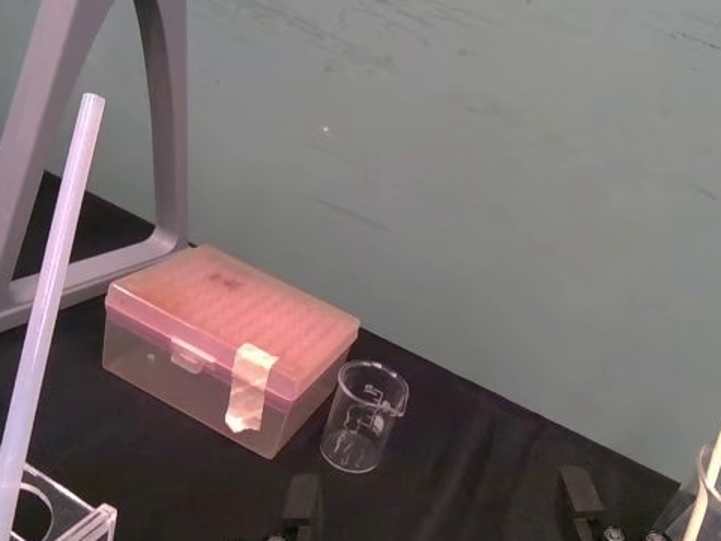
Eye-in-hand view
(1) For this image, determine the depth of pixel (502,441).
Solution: 376 millimetres
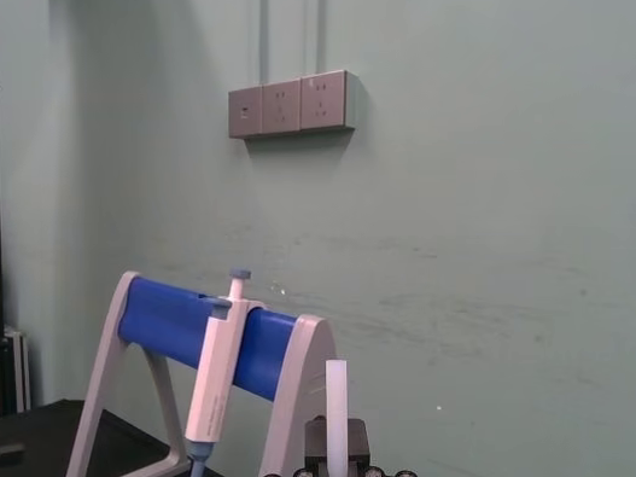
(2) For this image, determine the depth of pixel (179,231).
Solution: 1056 millimetres
